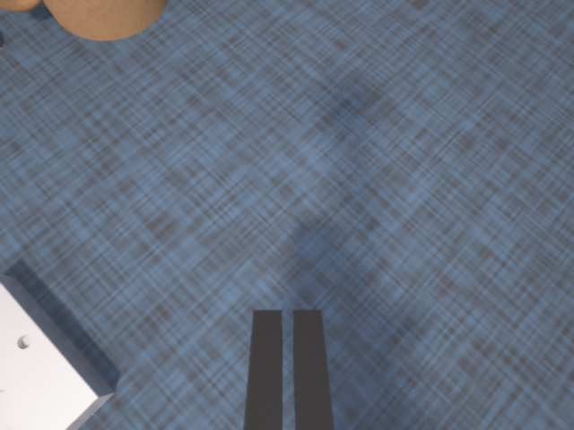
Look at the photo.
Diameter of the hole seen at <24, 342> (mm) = 7
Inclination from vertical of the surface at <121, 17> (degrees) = 2
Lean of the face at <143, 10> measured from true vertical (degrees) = 3
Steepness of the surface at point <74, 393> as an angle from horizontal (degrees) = 0
